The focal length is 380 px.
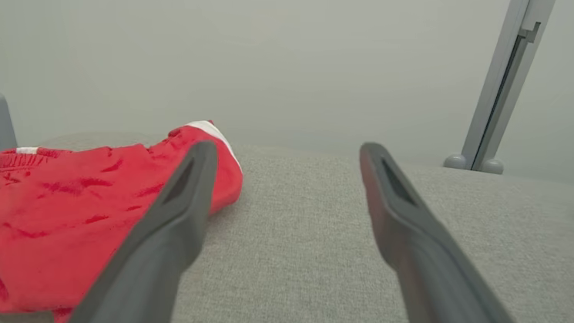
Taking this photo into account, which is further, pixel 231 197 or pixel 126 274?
pixel 231 197

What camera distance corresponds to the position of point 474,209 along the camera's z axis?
34.7cm

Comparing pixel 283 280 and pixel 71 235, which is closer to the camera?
pixel 71 235

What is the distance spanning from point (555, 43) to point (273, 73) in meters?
0.480

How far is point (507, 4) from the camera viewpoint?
1.868 feet

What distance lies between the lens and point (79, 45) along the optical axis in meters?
0.708

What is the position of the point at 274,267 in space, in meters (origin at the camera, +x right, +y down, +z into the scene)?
(-0.008, 0.073, 0.269)

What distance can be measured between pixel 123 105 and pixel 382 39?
1.697 ft

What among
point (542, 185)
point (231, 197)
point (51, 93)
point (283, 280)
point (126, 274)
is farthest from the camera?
point (51, 93)

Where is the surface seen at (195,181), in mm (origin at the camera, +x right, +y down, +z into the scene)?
(-21, 5, 88)

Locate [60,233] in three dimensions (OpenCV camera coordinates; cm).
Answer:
(-13.4, 4.2, 23.0)

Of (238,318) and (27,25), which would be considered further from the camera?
(27,25)

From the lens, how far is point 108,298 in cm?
6.5

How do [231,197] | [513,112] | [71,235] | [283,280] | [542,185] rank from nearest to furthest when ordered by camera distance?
[71,235], [283,280], [231,197], [542,185], [513,112]

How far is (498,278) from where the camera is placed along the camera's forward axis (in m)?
0.270

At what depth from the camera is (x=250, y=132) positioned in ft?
2.456

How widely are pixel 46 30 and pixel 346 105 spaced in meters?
0.585

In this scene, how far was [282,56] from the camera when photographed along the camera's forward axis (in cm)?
66.4

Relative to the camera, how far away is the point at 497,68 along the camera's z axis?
24.62 inches

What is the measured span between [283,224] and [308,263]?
45 mm

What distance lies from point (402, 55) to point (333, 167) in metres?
0.332

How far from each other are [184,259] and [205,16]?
641 millimetres

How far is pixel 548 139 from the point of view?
0.669 metres
